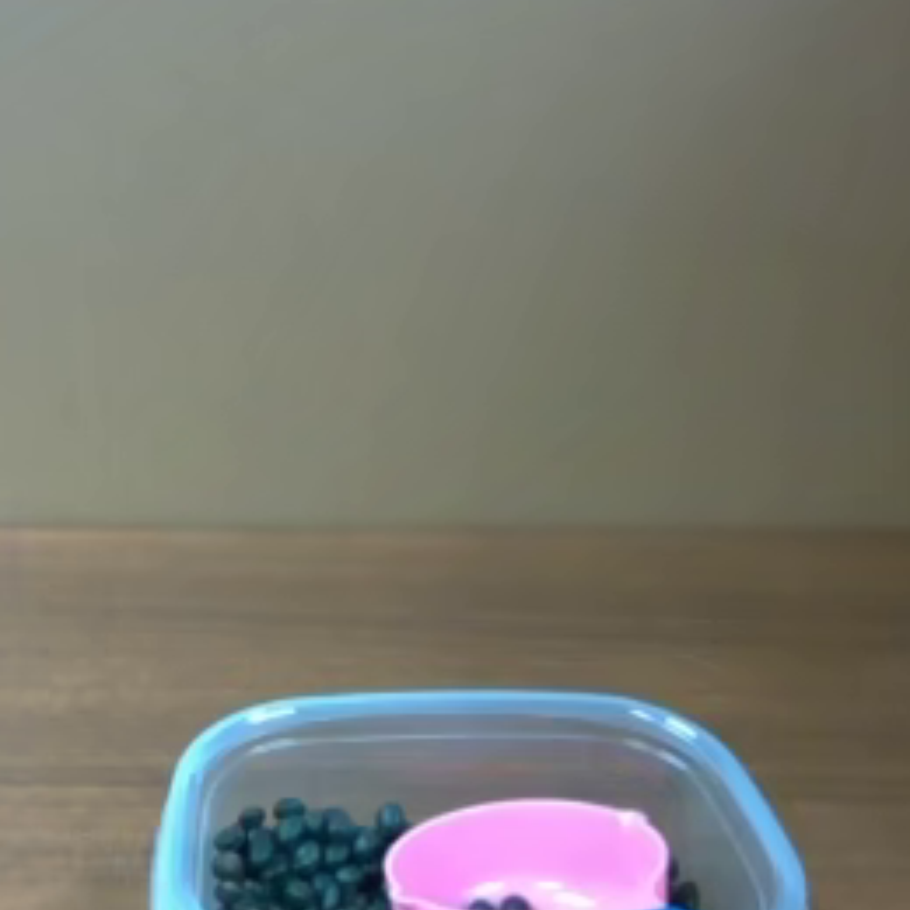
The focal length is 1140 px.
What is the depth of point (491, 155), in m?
0.562
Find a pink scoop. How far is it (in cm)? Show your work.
Pixel: (575, 855)
Opposite edges: (386, 882), (666, 882)
Apparent size = 666 − 386 = 280 px
Actual size ≈ 7.2 cm
Depth = focal length × actual size / apparent size = 1140 × 7.2 / 280 = 29.3 cm
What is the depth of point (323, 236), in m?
0.573
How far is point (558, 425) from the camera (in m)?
0.628
